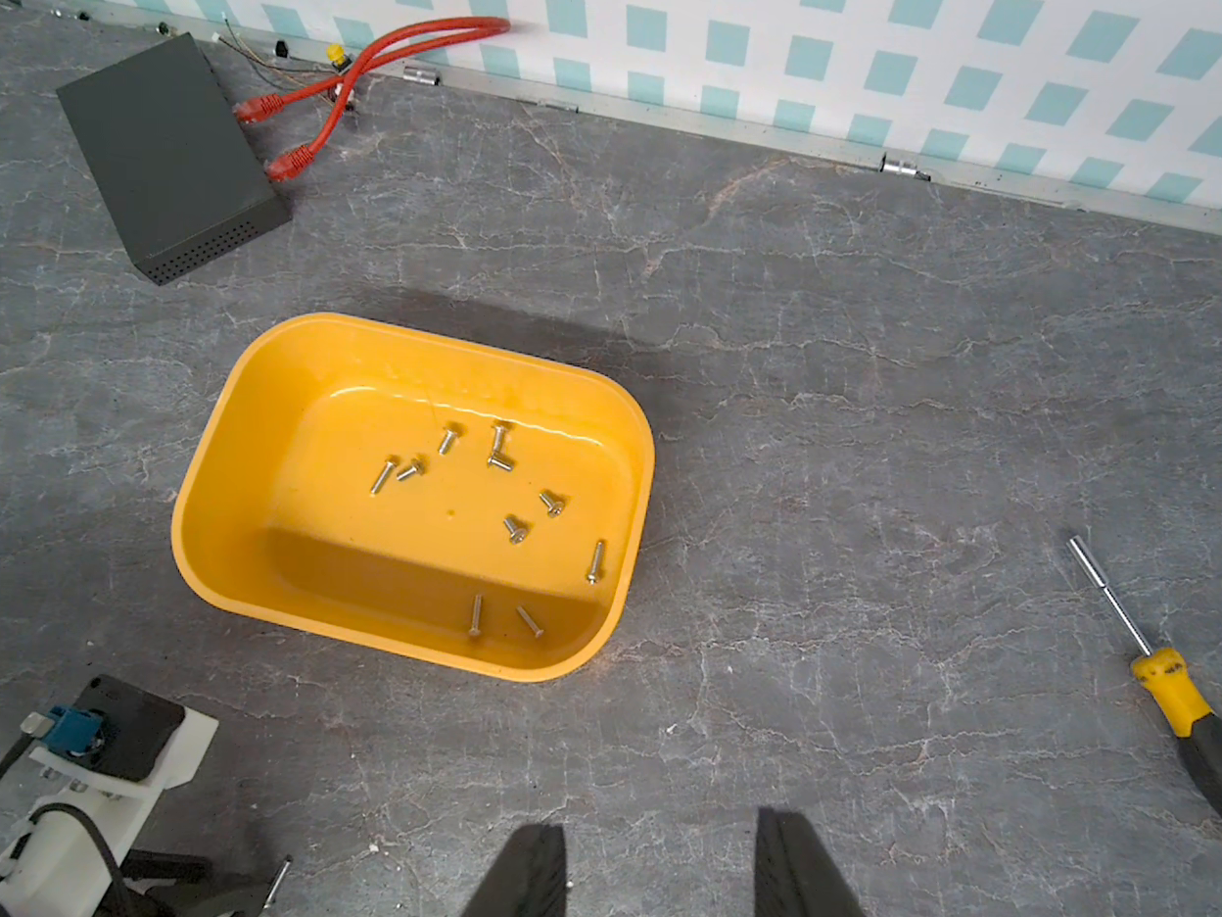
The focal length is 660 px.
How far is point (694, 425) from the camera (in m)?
0.441
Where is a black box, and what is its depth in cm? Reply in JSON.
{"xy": [188, 192], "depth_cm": 44.9}
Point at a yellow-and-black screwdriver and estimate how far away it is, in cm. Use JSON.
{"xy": [1219, 759], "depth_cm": 36.7}
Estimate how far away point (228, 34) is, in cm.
53.9
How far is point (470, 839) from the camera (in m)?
0.370
